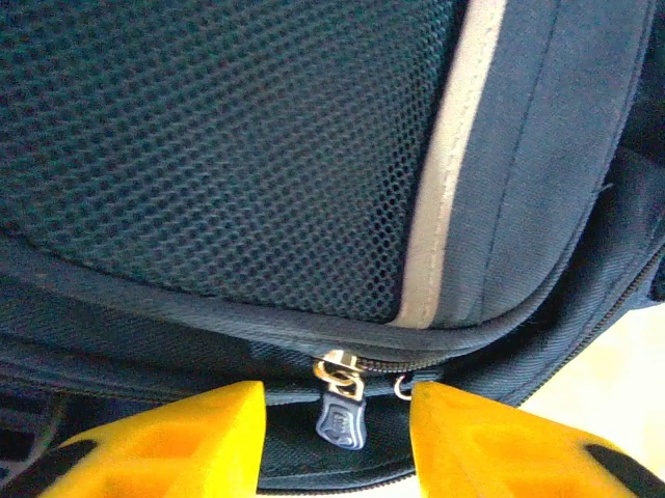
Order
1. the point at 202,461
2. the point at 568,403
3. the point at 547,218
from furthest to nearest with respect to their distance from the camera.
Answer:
the point at 568,403, the point at 547,218, the point at 202,461

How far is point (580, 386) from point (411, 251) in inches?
6.33

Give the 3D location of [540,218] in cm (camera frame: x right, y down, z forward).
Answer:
(5.0, -0.7, 9.7)

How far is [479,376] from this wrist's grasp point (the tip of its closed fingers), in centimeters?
3.9

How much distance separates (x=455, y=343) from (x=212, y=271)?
5.1 centimetres

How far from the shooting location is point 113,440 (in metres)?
0.065

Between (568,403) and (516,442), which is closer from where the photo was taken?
(516,442)

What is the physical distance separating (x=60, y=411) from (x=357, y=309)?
0.068 meters

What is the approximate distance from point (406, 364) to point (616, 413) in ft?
0.556

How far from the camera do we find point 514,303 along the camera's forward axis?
0.096 metres

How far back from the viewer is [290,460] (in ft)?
0.306

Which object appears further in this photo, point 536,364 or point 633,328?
point 633,328

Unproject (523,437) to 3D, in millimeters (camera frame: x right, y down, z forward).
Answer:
(33, 32, 70)

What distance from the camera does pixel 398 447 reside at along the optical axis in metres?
0.102

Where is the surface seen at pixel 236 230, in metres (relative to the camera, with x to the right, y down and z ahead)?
(-0.015, -0.003, 0.065)

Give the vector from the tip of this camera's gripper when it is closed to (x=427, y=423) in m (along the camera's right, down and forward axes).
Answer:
(0.017, 0.004, -0.017)

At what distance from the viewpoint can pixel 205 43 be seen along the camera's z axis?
0.060 meters

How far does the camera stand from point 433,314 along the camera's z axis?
0.268 ft

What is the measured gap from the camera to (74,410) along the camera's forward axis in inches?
3.43

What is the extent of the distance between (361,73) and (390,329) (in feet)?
0.156

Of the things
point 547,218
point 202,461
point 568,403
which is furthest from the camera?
point 568,403

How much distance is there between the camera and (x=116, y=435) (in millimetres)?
67

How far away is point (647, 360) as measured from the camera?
205 millimetres

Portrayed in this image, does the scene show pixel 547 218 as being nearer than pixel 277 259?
No

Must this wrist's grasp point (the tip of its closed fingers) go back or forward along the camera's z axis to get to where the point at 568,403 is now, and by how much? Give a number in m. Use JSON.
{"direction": "forward", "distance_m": 0.090}

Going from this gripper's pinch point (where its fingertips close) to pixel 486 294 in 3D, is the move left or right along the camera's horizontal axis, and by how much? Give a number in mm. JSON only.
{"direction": "right", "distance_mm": 33}

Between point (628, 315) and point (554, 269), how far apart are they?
0.466 feet
